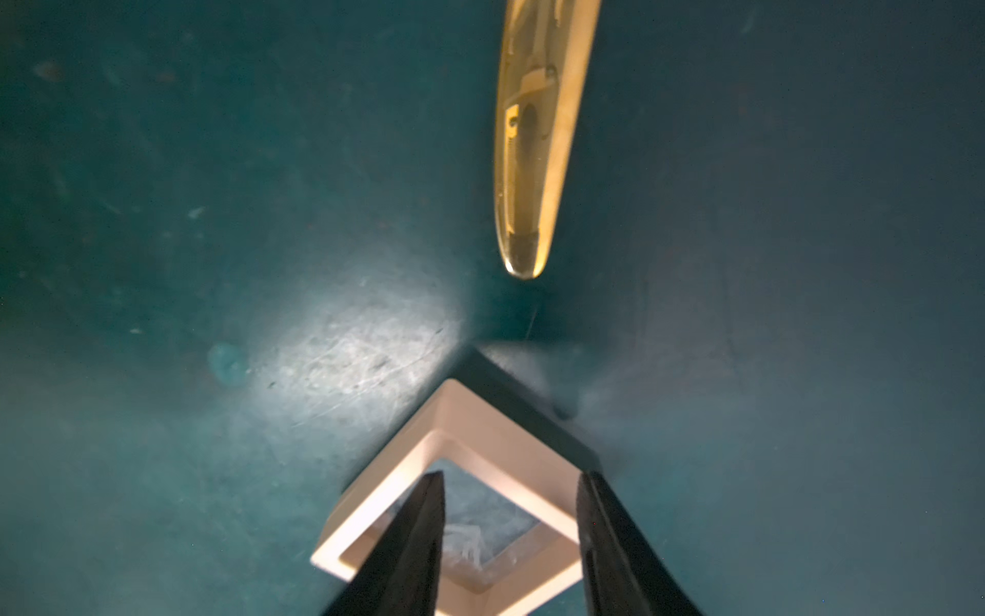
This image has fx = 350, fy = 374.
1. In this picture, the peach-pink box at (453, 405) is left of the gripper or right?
left
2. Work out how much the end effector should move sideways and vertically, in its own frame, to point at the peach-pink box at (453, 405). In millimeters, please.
left 18 mm; up 22 mm
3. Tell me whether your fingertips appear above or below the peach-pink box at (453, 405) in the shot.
below
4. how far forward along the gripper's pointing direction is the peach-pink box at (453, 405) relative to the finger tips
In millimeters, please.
around 11 mm
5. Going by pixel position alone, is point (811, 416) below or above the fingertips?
above
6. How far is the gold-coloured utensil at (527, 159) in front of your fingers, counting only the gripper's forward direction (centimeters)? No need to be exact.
around 2 cm
